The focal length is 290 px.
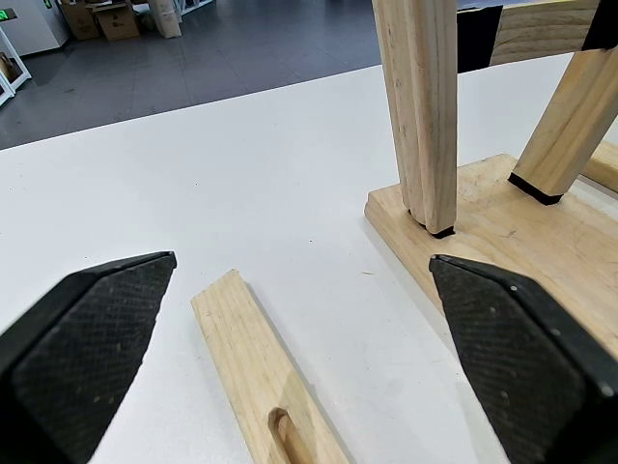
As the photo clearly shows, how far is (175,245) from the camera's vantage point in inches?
9.77

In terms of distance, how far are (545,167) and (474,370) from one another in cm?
20.1

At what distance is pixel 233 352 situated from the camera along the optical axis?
160 mm

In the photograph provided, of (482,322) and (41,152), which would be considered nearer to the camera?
(482,322)

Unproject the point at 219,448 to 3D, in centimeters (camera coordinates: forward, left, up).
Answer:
(14.8, 4.5, -10.1)

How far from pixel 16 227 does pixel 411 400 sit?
0.368m

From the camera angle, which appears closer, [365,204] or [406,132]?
[406,132]

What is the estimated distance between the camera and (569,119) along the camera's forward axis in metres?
0.186

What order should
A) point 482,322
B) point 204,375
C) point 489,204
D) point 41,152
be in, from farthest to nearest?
point 41,152 > point 489,204 > point 204,375 > point 482,322

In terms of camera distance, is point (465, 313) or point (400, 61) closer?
point (465, 313)

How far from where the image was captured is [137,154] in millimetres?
356

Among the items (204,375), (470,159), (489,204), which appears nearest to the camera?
(204,375)

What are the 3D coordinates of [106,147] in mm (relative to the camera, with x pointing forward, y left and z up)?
(372, 256, 126)

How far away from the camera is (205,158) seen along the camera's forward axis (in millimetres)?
341

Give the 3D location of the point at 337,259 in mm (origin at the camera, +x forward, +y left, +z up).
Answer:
(225, -22, -9)

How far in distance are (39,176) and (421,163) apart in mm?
414

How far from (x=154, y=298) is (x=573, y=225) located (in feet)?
0.823

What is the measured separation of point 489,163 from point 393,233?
11.5 cm

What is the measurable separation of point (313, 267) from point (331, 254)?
1.9cm

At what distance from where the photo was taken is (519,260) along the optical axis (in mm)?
182

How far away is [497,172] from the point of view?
24.2cm

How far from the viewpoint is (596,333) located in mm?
147

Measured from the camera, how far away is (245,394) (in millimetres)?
145
